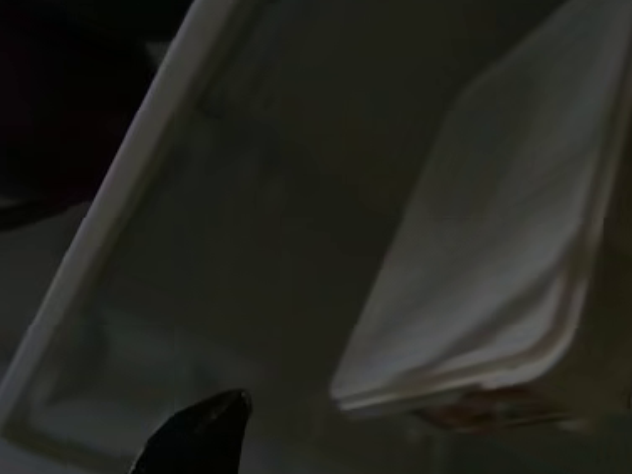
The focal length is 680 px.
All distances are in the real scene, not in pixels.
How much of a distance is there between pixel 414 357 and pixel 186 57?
0.15 metres

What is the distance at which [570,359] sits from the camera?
0.20 metres

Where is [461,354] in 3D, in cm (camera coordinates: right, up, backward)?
(5.2, -4.2, -23.5)

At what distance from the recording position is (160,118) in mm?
193

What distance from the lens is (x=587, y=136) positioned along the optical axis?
0.749 feet

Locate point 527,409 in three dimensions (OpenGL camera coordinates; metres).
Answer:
(0.073, -0.060, -0.224)

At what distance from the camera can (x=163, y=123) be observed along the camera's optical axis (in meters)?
0.19

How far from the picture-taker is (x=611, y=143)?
0.713ft

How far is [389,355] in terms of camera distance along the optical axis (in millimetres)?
289

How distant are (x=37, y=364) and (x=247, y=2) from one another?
0.529 ft

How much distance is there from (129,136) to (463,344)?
130 mm

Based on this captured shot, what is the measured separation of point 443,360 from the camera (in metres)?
0.24

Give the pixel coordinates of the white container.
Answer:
(523, 267)

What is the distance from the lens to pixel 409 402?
0.874 ft

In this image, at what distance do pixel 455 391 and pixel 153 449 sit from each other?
0.17 m
